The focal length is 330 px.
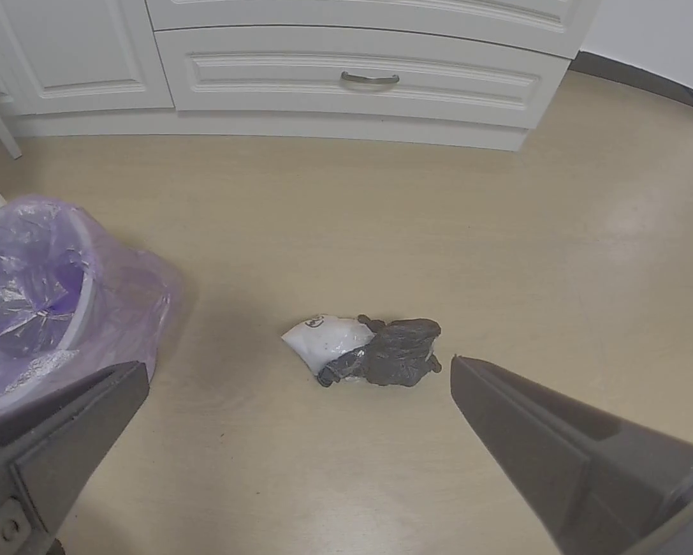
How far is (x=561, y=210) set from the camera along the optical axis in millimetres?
671

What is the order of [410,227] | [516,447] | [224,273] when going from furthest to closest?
[410,227] → [224,273] → [516,447]

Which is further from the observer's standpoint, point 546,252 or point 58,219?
point 546,252

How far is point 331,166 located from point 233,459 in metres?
0.542

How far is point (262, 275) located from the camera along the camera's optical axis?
0.525m

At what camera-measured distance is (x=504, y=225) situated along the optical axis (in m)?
0.632

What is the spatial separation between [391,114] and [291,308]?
428 mm

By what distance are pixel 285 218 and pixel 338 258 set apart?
12.1 cm

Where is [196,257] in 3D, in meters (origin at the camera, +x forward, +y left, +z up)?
(0.523, 0.250, 0.027)

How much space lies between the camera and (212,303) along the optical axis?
1.614 feet

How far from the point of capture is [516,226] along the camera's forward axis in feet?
2.076

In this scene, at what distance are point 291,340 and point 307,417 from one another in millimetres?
118

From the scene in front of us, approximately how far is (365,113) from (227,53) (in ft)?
0.974

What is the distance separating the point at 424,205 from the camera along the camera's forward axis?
2.068 feet

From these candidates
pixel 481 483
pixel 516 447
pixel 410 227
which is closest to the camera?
pixel 516 447

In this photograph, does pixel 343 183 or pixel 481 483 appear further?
pixel 343 183

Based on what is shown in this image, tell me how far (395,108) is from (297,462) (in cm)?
62.5

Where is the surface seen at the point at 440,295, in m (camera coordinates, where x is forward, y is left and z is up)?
(0.548, -0.153, -0.032)

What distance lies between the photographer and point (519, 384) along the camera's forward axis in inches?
3.16

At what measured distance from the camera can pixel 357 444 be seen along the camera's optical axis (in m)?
0.436

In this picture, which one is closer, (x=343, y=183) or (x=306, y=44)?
(x=306, y=44)

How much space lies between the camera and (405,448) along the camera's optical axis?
441 mm

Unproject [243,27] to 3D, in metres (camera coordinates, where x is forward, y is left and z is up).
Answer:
(0.429, 0.163, 0.410)
